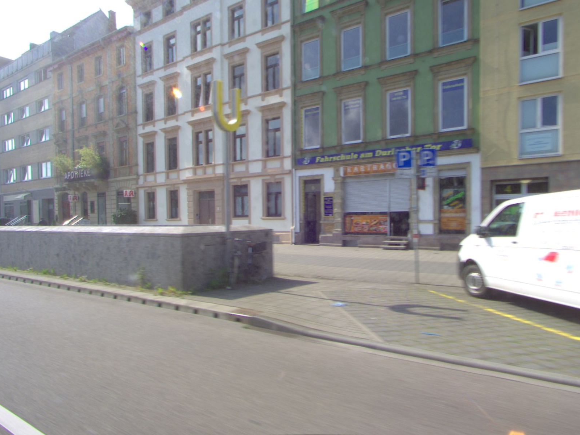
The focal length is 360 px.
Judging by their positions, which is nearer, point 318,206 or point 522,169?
point 522,169

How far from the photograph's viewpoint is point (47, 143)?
119 feet

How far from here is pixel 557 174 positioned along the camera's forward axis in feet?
41.1

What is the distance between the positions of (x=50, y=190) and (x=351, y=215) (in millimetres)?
30450

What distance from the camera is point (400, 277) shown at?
971cm

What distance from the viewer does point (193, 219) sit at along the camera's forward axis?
2445 cm

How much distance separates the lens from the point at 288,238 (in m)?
19.5

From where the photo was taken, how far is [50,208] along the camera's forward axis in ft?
122

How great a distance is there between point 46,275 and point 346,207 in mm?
12367

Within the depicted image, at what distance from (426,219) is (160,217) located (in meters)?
18.7

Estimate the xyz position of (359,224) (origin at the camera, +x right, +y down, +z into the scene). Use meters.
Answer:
(3.48, 0.33, 17.47)

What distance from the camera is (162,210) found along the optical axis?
26063mm

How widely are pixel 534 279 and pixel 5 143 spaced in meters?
53.3

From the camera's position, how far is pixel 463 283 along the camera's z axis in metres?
6.78

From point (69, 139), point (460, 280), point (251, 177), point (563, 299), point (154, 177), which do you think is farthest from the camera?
point (69, 139)

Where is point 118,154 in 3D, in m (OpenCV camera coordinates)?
(-13.71, -4.83, 29.62)

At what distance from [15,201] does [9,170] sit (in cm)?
432

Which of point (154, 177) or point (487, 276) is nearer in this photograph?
point (487, 276)

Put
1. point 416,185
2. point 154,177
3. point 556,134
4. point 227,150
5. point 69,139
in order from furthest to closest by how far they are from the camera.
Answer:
point 69,139 → point 154,177 → point 227,150 → point 416,185 → point 556,134

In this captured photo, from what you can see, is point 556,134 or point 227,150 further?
point 227,150

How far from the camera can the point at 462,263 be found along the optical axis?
676 cm

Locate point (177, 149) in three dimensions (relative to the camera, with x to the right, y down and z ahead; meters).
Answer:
(-7.70, -4.44, 25.04)

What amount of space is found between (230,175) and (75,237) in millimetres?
12713
